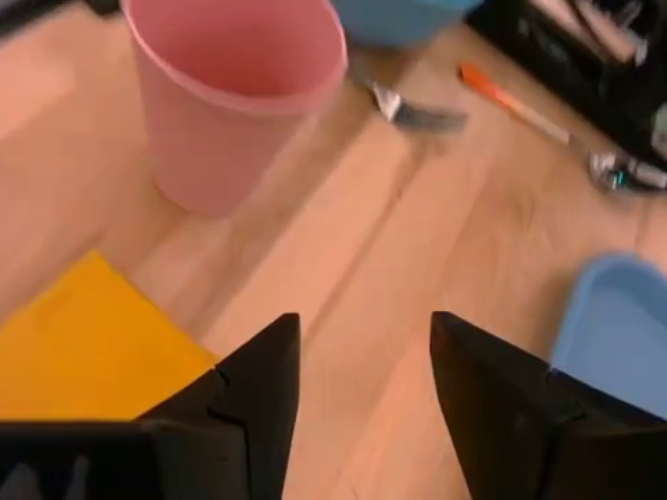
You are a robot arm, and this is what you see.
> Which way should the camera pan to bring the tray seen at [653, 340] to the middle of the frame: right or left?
Right
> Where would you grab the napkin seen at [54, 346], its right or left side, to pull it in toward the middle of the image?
Right
